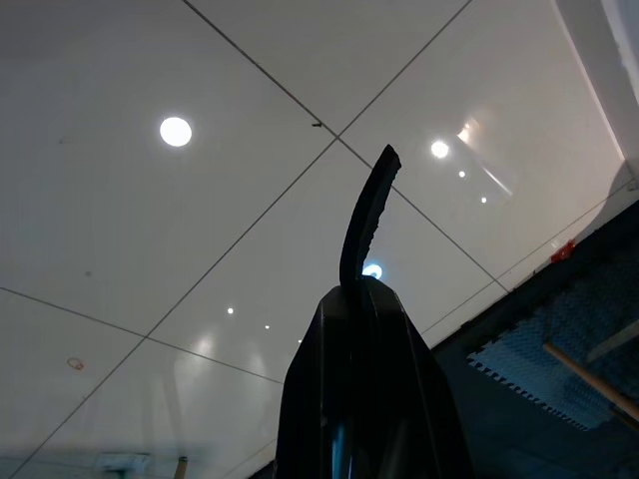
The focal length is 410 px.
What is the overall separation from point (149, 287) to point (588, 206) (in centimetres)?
106.4

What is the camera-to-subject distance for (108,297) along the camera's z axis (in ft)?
2.84

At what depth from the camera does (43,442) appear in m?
1.10

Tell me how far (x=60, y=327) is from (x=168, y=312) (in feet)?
0.74

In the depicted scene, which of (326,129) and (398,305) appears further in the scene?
(326,129)

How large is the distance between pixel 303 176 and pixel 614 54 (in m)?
0.62

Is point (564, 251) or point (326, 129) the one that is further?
point (564, 251)

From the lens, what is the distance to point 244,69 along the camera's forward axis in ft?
2.14

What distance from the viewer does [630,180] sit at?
988mm

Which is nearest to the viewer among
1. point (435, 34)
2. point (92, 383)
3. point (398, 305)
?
point (398, 305)

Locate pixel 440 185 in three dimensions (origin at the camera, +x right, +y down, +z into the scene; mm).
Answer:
(261, -108, 870)

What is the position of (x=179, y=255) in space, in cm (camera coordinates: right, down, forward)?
(-29.2, 4.3, 83.8)

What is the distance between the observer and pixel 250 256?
2.880 feet

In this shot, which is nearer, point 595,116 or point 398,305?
point 398,305

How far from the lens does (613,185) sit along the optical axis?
0.98m

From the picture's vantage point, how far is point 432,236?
94.7 centimetres

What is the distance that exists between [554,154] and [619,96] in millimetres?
153

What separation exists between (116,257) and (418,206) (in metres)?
0.64

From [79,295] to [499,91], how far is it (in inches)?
37.48

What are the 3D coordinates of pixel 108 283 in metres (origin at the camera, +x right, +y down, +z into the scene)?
(-0.442, 0.102, 0.842)

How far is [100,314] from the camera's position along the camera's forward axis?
2.908ft

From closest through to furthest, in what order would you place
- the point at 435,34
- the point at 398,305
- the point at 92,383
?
1. the point at 398,305
2. the point at 435,34
3. the point at 92,383

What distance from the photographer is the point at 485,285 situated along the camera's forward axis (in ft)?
3.63
